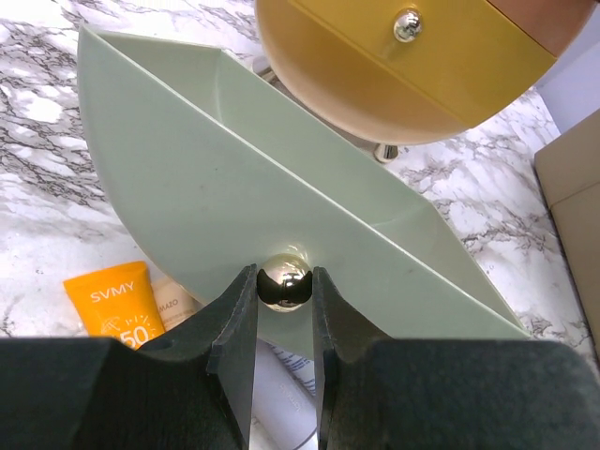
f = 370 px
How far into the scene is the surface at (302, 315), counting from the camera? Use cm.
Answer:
Its depth is about 15.9 centimeters.
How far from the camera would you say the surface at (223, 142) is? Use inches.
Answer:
Roughly 5.2 inches from the viewpoint.
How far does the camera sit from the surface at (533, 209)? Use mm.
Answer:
The depth is 527 millimeters.
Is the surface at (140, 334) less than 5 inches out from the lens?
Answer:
No
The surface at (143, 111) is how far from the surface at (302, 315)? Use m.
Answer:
Roughly 0.104 meters.
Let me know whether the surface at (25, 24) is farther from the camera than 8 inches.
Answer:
Yes
